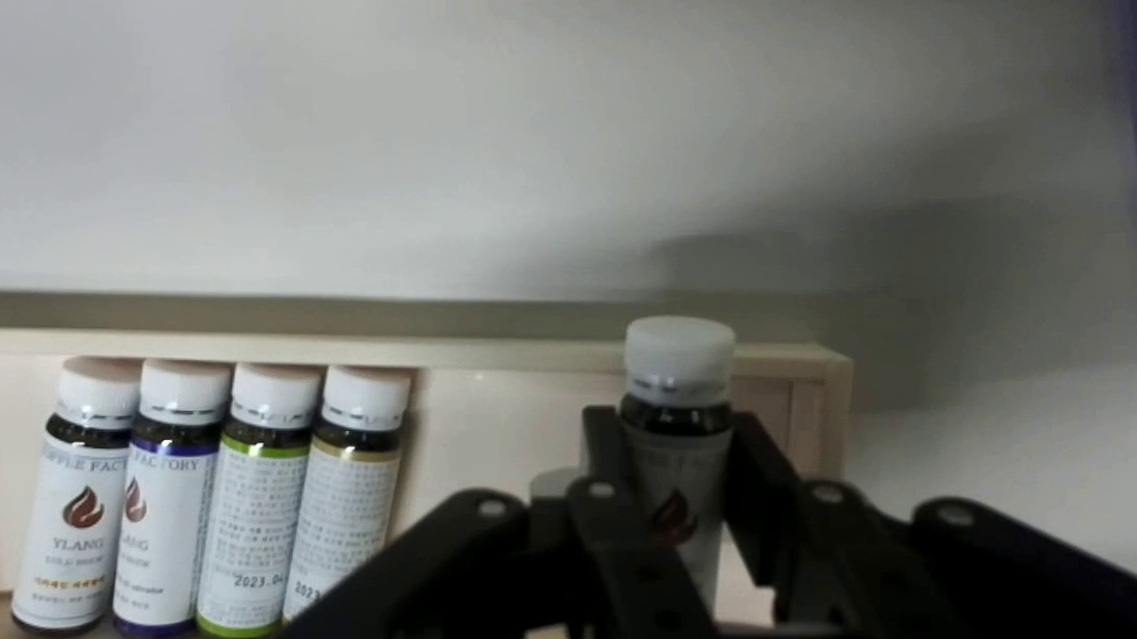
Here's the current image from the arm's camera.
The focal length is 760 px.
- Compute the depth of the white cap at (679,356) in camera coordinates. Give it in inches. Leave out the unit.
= 6.1
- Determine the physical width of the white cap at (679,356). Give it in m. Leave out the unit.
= 0.022
